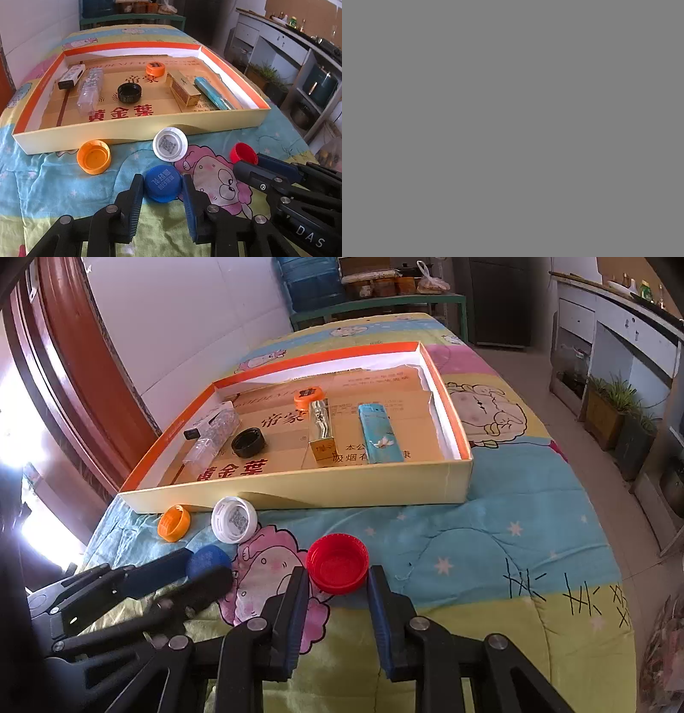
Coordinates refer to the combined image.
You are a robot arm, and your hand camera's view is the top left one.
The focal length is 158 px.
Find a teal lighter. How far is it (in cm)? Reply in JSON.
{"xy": [214, 95], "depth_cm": 20.3}
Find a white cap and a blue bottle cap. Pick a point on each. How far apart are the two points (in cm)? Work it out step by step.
White cap: at (170, 147), depth: about 14.4 cm
Blue bottle cap: at (163, 183), depth: about 11.8 cm
Difference across the image: about 2.7 cm
Depth difference = 14.4 - 11.8 = 2.6 cm
Distance = sqrt(difference across the image^2 + depth difference^2) = sqrt(2.7^2 + 2.6^2) = 3.7 cm
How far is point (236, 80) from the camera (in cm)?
22.9
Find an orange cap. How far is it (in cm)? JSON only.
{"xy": [156, 68], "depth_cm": 22.4}
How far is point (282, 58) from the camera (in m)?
1.076
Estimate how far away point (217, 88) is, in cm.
23.8
